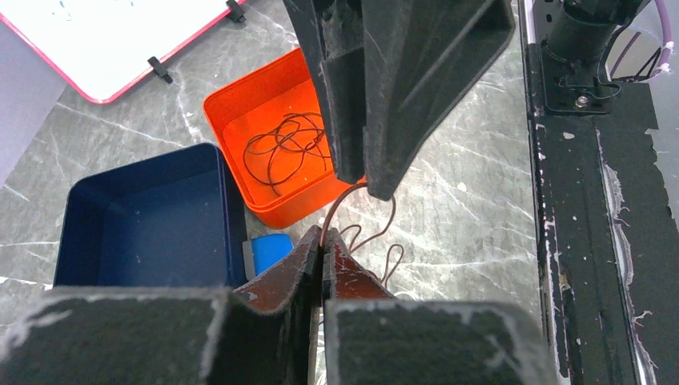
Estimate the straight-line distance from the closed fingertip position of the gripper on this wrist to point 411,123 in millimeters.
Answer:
61

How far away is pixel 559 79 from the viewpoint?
0.409m

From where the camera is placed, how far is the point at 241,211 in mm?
396

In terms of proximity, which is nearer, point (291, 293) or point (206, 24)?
point (291, 293)

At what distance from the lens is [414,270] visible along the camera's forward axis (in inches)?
13.78

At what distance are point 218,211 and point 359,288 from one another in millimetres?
364

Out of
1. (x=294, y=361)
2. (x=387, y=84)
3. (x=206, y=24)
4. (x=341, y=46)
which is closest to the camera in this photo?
(x=294, y=361)

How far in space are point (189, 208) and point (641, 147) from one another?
20.25 inches

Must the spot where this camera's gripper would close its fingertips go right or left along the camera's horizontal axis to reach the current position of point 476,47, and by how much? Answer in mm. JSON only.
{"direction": "right", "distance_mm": 55}

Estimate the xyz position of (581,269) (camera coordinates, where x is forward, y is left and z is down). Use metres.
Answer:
(0.324, -0.230, 0.070)

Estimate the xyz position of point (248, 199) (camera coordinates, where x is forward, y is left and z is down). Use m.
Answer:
(0.367, 0.096, 0.005)

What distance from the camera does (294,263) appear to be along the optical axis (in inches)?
3.97

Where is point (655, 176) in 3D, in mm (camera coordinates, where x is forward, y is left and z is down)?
(348, -322, -18)

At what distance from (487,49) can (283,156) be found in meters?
0.334

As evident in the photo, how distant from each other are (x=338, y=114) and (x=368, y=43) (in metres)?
0.035

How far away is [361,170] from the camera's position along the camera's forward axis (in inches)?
5.98

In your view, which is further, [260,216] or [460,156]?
[460,156]

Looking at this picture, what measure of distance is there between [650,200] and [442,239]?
0.674ft

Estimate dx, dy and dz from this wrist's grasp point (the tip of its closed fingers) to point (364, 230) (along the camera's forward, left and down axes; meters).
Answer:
(0.227, -0.034, 0.022)

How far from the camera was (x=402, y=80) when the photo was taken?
0.336 feet

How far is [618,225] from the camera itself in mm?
333

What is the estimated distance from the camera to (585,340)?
0.299m

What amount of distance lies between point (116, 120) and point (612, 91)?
2.163ft

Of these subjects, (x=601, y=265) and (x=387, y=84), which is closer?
(x=387, y=84)

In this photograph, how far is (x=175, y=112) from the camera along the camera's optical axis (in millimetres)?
502

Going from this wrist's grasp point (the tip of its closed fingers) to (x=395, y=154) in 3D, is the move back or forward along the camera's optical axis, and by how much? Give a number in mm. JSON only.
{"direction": "back", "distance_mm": 31}

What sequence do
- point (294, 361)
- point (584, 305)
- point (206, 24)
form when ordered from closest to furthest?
point (294, 361), point (584, 305), point (206, 24)
